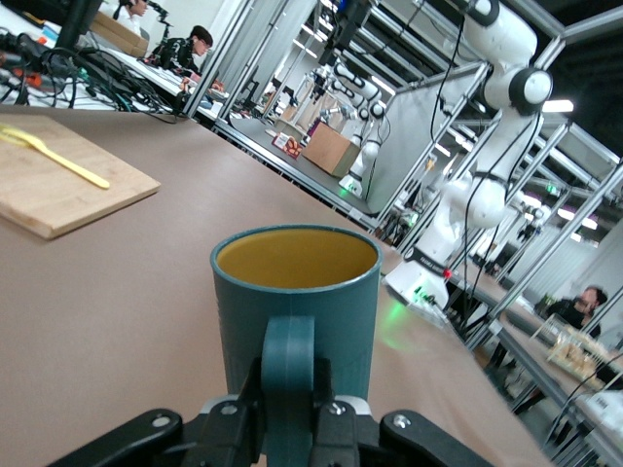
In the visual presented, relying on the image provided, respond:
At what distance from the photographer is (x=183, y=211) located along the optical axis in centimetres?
74.2

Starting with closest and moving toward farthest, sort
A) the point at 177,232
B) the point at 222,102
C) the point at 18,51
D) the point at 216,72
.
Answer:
1. the point at 177,232
2. the point at 18,51
3. the point at 216,72
4. the point at 222,102

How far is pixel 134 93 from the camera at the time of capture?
1.328 m

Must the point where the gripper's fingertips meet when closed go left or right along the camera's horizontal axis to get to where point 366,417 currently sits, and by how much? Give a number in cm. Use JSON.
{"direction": "right", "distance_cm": 2.7}

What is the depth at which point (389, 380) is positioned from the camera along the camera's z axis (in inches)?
24.56

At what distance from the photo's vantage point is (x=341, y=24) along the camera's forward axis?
90.1cm

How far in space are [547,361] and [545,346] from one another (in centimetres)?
24.6

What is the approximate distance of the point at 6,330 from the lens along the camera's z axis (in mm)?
311

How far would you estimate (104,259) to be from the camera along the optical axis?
0.466 m

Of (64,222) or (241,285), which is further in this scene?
(64,222)

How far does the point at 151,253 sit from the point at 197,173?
0.520 m

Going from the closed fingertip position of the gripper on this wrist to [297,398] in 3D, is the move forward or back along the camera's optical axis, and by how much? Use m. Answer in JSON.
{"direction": "back", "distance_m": 0.041}

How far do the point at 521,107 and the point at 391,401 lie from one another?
808mm

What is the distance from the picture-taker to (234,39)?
1.572m

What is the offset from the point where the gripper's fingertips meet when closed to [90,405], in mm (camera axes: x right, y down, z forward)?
(-168, 71, 132)

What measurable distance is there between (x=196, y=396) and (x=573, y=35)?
1.974 meters

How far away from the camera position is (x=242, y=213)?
0.946 metres

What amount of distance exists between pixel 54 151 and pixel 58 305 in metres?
0.347

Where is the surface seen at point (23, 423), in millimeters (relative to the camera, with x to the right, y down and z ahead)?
(-201, 129, 259)

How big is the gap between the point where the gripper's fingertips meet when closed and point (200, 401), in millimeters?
243

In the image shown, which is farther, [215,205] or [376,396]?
[215,205]

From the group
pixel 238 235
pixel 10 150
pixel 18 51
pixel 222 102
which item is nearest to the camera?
pixel 238 235

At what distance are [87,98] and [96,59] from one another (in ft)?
1.050

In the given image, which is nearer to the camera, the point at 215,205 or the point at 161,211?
the point at 161,211

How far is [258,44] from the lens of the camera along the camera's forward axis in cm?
213.7

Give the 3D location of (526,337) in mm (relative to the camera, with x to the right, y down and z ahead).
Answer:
(1090, 512, 1928)

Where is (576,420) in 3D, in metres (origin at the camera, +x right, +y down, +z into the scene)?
(0.891, 0.622, 1.271)
